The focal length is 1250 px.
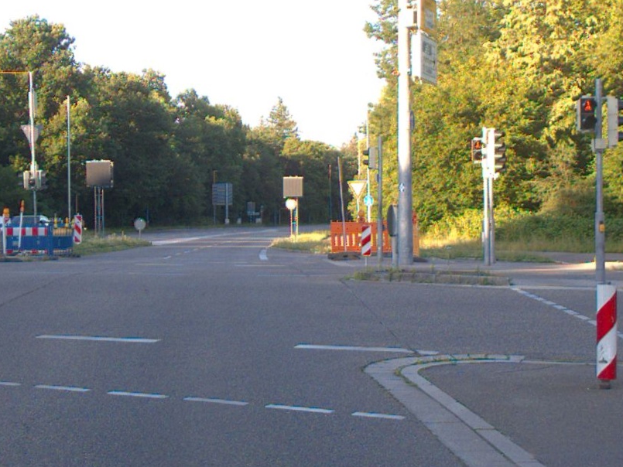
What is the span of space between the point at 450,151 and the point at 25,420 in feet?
172

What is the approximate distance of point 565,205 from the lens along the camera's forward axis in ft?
184

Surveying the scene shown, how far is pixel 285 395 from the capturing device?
32.7 feet

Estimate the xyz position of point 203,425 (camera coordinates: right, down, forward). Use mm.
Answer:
(-744, 1255, 8552)

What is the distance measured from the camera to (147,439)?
8036 mm

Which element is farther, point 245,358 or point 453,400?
point 245,358

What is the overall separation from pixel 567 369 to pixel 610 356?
4.57ft

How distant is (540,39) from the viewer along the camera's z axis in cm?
6655

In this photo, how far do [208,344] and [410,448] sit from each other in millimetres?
5790

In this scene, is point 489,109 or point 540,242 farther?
point 489,109

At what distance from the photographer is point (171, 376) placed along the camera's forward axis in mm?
10934

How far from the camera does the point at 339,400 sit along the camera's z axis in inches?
381

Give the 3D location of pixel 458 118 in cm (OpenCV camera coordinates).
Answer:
(713, -537, 6157)

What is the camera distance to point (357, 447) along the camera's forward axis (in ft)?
26.2

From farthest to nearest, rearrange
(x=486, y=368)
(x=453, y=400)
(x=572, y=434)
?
(x=486, y=368) > (x=453, y=400) > (x=572, y=434)

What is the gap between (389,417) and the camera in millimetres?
8929

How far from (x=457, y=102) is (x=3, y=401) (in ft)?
176

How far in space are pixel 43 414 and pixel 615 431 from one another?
396cm

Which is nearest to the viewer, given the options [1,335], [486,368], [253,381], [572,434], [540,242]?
[572,434]

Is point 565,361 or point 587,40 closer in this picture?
point 565,361

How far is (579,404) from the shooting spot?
984 centimetres

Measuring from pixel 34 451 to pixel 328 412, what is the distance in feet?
7.61

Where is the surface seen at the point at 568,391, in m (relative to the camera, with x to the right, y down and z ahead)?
(2.05, 1.21, 10.23)
